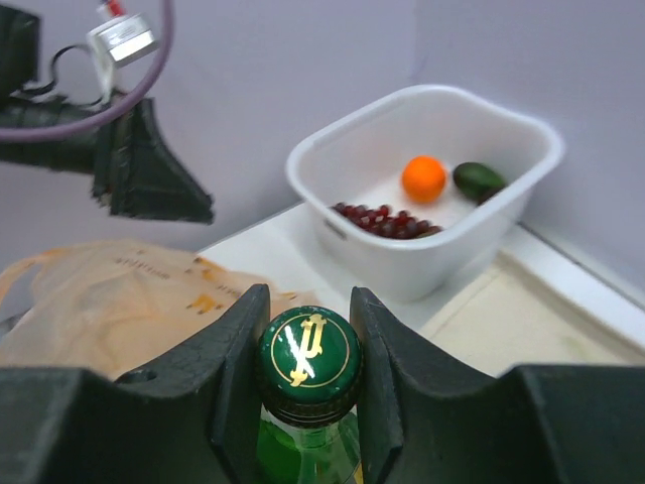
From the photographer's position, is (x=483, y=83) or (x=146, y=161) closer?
(x=146, y=161)

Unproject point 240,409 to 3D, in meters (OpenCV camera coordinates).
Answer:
(-0.018, 0.037, 0.096)

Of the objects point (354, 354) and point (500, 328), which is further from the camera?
point (500, 328)

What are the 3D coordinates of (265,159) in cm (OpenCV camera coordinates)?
(-9.7, -14.0, 74.7)

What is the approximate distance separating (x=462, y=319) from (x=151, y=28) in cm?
49.5

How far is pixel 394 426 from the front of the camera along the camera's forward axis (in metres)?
0.08

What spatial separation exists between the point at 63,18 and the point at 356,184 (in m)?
0.47

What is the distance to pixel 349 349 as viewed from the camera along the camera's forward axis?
11.2cm

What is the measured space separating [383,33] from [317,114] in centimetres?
17.0

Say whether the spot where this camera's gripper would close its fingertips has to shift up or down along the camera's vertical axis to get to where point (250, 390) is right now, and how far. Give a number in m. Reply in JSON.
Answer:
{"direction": "down", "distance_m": 0.020}

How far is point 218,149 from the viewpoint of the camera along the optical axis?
68.6 cm

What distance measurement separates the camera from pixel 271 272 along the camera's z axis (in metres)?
0.69

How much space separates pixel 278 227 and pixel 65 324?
357mm

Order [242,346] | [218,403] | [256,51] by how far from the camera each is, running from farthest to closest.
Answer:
1. [256,51]
2. [242,346]
3. [218,403]

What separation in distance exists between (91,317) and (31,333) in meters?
0.19

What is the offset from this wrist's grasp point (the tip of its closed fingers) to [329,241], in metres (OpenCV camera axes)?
(0.014, -0.019, 0.508)

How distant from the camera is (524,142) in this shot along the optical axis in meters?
0.65

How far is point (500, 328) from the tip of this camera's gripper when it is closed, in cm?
35.1

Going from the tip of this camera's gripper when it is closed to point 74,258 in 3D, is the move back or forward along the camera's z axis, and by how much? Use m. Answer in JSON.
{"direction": "forward", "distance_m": 0.288}

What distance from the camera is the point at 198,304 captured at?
64.4 cm

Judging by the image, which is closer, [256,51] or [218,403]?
[218,403]

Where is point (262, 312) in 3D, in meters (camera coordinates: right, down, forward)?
(-0.018, 0.021, 0.133)

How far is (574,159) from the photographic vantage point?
609 mm

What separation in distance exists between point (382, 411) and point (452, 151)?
73.0 centimetres

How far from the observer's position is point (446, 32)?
701 mm

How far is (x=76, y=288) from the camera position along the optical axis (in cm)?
49.3

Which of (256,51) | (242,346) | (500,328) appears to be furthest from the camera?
(256,51)
